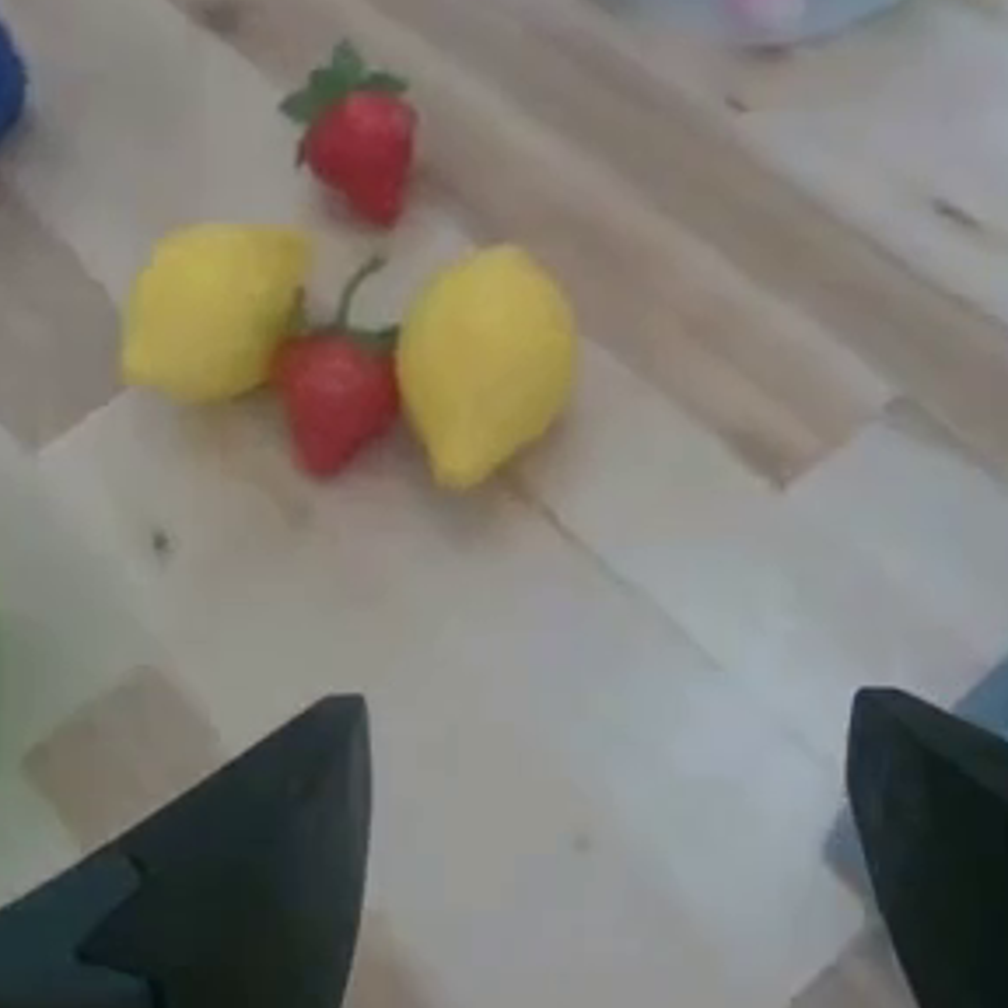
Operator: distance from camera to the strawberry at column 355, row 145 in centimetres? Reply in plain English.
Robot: It's roughly 31.9 cm from the lens.
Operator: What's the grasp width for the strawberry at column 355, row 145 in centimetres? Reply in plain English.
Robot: roughly 4.0 cm
